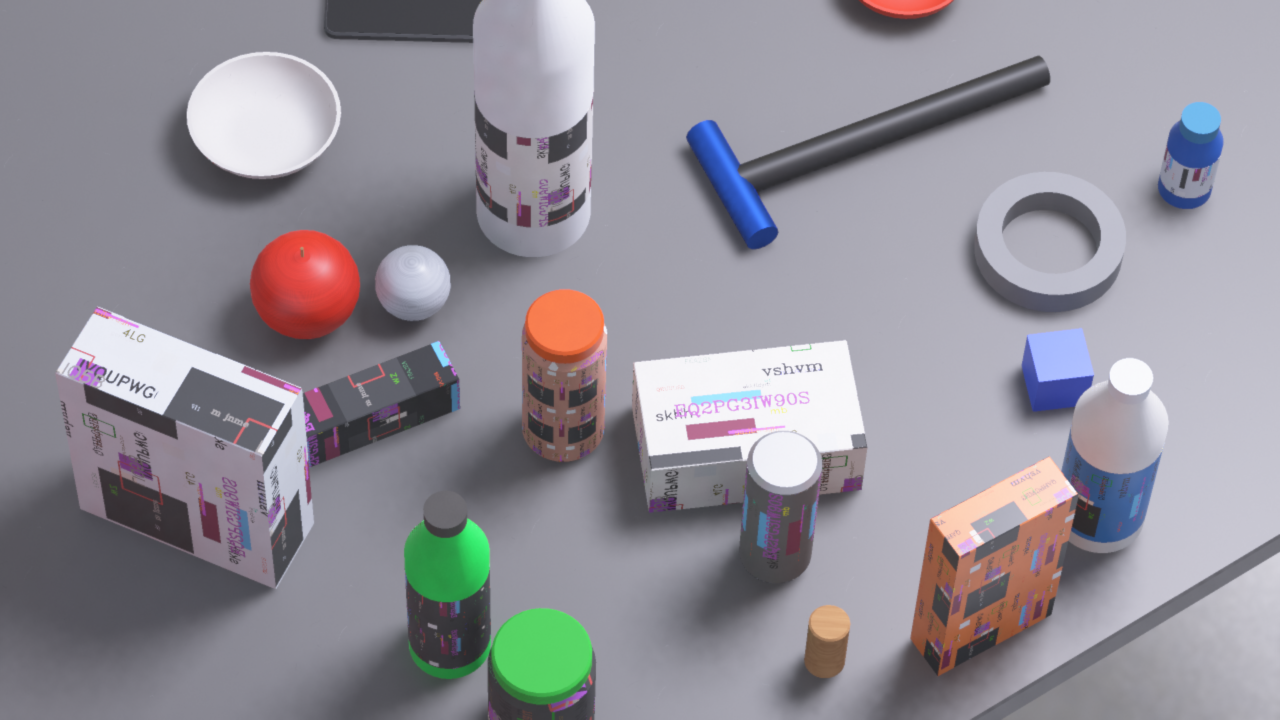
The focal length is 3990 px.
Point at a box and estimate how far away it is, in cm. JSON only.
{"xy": [735, 409], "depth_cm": 291.0}
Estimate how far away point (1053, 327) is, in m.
3.029
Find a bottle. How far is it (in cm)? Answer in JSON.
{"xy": [1114, 457], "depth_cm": 281.2}
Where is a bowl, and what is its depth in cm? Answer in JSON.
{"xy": [263, 115], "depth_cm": 311.4}
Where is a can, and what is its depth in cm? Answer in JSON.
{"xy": [780, 506], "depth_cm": 280.6}
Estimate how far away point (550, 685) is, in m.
2.734
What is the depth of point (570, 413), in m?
2.892
